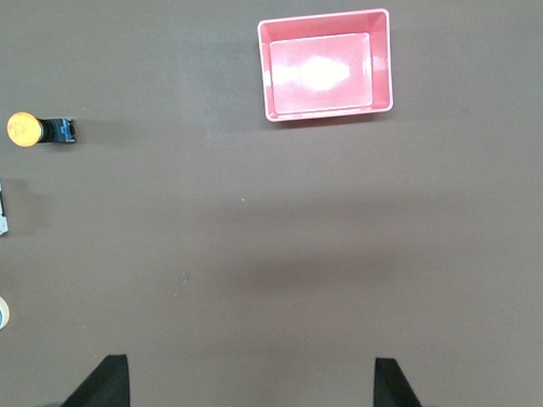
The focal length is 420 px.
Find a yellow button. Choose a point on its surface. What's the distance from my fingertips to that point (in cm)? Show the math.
Where the fingertips would meet: at (255, 368), depth ≈ 16.4 cm
Yellow button: at (25, 131), depth ≈ 47.2 cm
Forward = object depth − fingertip depth = 47.2 − 16.4 = 30.8 cm
Right of the fingertips ≈ -28.4 cm
Down from the fingertips ≈ -15.7 cm
Straight-line distance = √(forward² + right² + down²) = √(30.8² + (-28.4)² + (-15.7)²) = 44.7 cm
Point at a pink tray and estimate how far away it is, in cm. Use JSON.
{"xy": [325, 63], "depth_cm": 52.5}
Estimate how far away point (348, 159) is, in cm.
54.9
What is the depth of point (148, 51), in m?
0.527
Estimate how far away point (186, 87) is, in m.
0.535
